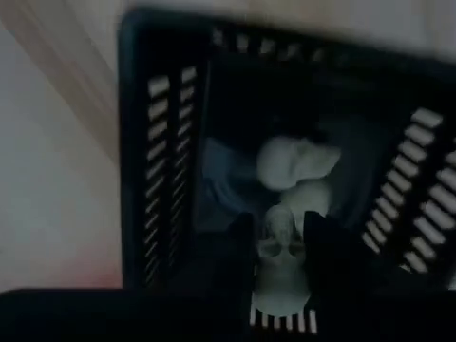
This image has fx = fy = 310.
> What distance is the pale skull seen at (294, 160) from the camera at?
Maybe 12.3 centimetres.
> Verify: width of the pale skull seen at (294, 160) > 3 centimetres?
no
